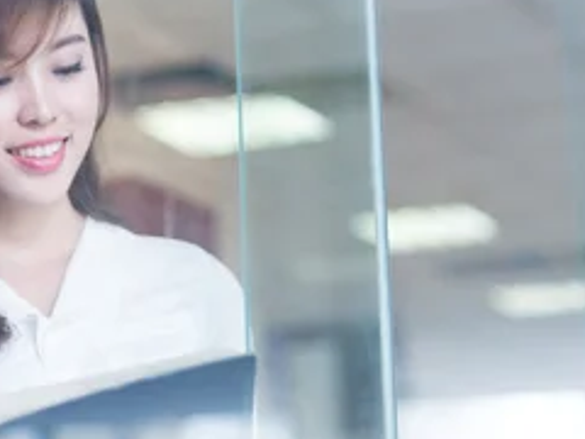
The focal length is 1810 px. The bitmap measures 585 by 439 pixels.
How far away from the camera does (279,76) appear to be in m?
2.00

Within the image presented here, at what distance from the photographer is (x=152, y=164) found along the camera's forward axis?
1949mm

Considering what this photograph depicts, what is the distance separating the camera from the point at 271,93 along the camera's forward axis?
2.01 metres

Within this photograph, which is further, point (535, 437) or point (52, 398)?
point (535, 437)

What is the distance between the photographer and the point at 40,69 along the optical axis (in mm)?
1897

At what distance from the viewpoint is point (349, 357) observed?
192 centimetres

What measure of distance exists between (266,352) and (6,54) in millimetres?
413

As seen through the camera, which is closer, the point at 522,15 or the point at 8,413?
the point at 8,413

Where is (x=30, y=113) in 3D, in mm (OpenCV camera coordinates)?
(-275, -111, 1890)

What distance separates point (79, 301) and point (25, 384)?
0.11 metres

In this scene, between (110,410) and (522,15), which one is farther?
(522,15)

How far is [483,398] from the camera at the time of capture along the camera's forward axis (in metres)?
1.94

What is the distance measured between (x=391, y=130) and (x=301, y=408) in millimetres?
321

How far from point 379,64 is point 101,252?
1.22 ft

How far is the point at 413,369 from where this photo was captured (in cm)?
193

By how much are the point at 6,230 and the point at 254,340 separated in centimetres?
28

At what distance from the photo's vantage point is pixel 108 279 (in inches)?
73.9

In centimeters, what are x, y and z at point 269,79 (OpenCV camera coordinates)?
(-3, -15, 201)

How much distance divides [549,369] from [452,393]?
11 centimetres

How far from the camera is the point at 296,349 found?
1910mm

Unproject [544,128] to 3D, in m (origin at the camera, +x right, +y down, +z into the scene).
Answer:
(0.27, -0.10, 2.01)
